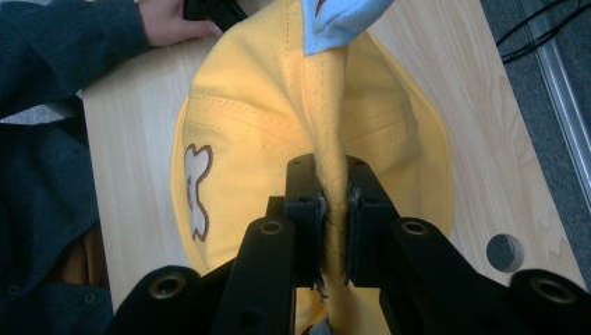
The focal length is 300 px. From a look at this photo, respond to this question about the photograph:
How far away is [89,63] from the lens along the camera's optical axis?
0.390 meters

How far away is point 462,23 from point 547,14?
3.349 feet

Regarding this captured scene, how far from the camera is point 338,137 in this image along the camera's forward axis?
3.56 inches

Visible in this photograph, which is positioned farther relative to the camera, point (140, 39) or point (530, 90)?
point (530, 90)

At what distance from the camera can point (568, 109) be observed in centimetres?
106.1

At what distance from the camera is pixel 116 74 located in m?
0.432

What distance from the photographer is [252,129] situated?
139 mm

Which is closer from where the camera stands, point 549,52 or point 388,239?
point 388,239

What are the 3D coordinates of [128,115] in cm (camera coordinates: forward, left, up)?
(42.5, 23.4, 7.3)

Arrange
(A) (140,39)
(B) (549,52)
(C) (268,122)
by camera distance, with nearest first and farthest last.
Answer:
1. (C) (268,122)
2. (A) (140,39)
3. (B) (549,52)

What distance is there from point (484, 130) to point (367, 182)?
1.347ft

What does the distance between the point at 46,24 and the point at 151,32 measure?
0.364ft

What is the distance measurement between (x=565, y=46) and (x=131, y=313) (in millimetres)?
1523

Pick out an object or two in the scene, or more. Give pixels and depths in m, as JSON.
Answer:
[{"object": "yellow cloth", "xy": [332, 161], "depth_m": 0.090}]

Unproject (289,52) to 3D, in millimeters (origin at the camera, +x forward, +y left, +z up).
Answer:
(102, 2, 39)

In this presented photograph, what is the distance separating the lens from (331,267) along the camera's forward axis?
9.0cm

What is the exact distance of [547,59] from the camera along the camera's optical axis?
3.573 feet

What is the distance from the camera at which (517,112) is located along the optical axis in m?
0.421
